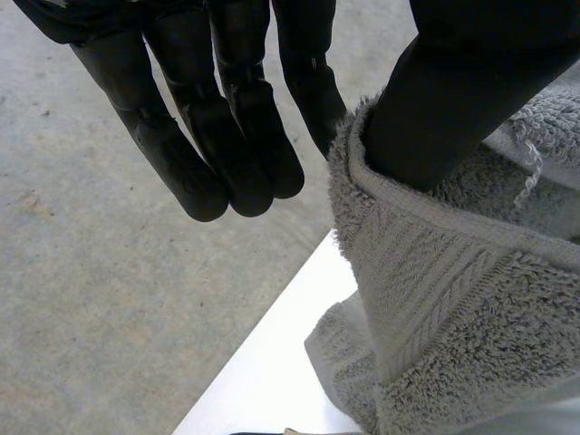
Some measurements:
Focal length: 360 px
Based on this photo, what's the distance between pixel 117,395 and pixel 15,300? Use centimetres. ~21.4 cm
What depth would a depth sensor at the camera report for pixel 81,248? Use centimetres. The camera is 56.4 cm from pixel 81,248.
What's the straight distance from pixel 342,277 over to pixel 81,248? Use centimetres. They're about 41.4 cm apart.
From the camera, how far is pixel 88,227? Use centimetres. The depth is 57.0 cm.
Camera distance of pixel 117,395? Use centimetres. 56.8 cm, roughly.
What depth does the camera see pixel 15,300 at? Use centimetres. Estimated at 53.1 cm.
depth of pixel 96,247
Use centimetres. 57.2 cm or so.
